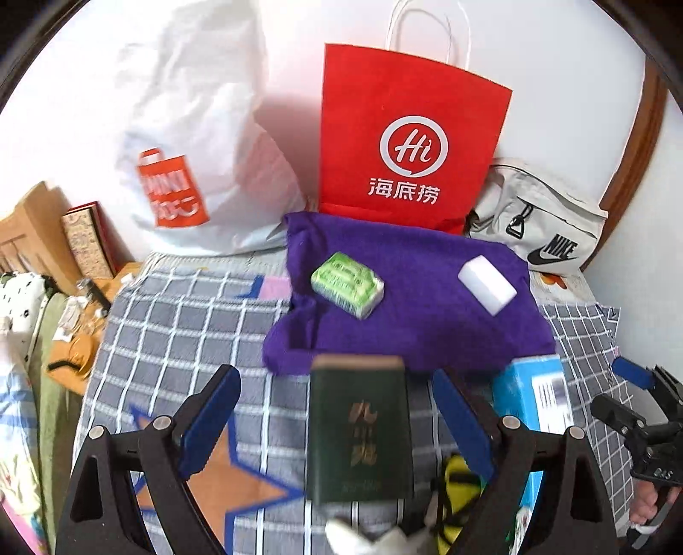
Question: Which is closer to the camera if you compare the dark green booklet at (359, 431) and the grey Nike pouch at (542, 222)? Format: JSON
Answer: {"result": "dark green booklet"}

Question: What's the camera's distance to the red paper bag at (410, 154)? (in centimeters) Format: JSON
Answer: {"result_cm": 27.8}

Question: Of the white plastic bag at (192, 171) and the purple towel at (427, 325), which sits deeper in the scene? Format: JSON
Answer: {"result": "purple towel"}

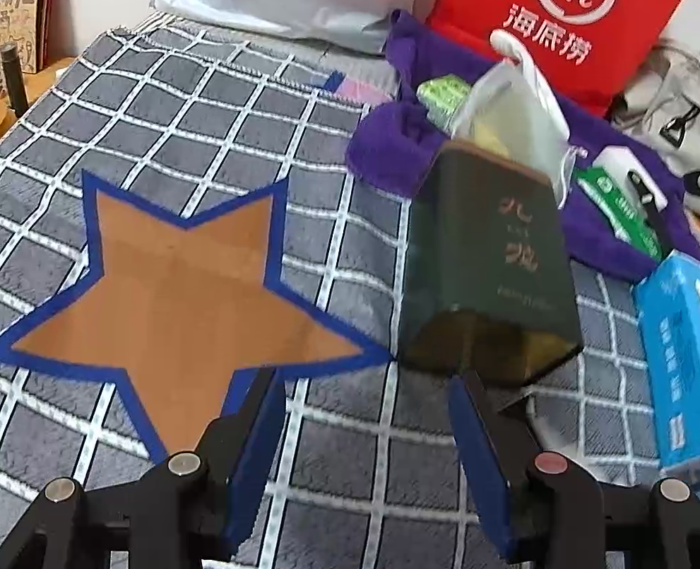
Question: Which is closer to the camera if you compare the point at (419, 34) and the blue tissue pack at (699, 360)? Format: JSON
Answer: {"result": "blue tissue pack at (699, 360)"}

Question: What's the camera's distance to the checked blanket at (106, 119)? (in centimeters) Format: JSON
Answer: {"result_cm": 24.9}

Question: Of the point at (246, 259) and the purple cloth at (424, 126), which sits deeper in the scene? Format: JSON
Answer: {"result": "purple cloth at (424, 126)"}

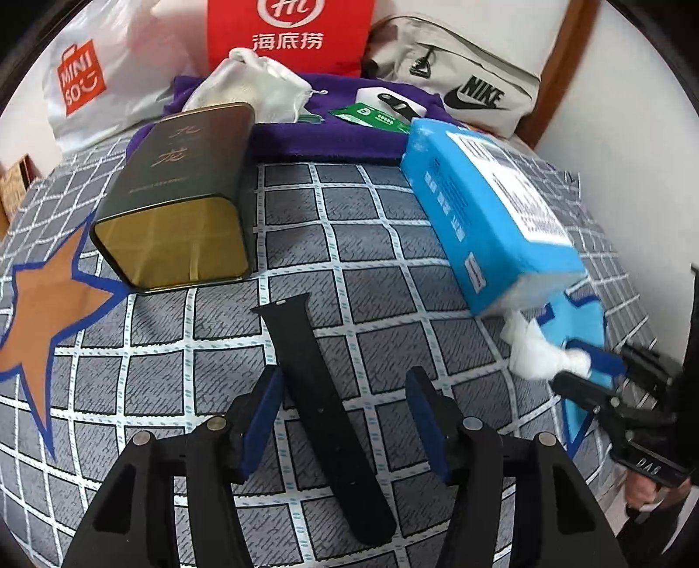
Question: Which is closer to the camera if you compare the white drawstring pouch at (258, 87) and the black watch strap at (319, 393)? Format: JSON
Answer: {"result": "black watch strap"}

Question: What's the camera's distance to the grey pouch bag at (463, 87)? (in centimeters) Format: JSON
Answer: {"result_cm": 29.1}

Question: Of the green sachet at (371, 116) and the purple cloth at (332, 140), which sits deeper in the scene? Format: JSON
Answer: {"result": "green sachet"}

